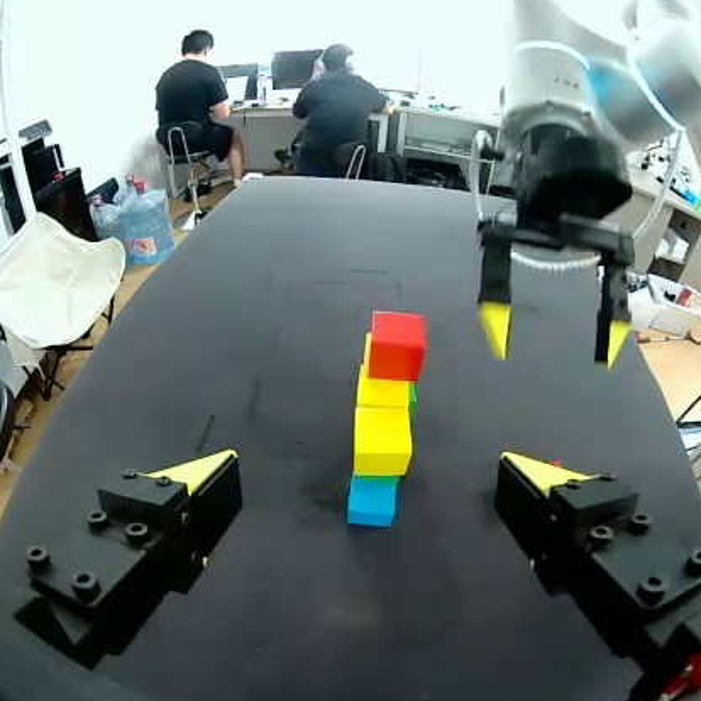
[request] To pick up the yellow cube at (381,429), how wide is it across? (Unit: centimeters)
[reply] 3.0 centimeters
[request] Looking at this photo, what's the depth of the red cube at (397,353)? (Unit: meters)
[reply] Roughly 0.200 meters from the viewpoint.
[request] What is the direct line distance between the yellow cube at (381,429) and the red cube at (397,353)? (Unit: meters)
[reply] Estimated: 0.043 meters.
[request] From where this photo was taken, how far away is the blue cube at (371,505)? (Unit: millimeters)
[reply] 210 millimeters, roughly.
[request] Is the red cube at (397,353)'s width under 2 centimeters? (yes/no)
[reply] No.
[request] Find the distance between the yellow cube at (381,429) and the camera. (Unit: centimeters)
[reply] Somewhere near 18.9 centimeters.
